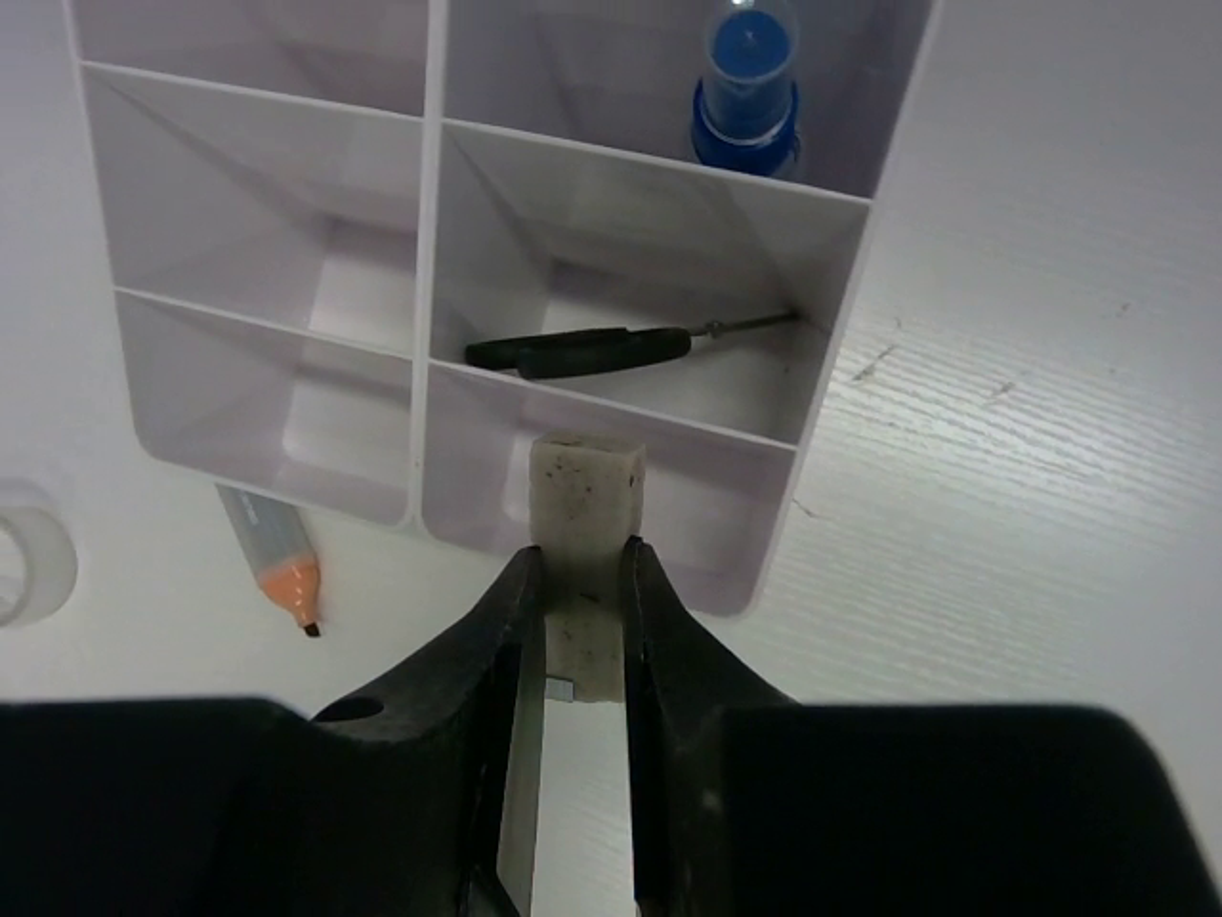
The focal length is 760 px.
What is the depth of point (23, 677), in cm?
30.9
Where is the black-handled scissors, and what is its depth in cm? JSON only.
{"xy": [592, 352], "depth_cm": 18.3}
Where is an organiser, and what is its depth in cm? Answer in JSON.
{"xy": [333, 218], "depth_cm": 28.3}
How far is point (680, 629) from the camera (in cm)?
9.9
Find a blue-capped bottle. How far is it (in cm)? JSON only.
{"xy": [745, 104], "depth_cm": 14.8}
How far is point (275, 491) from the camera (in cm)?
22.0
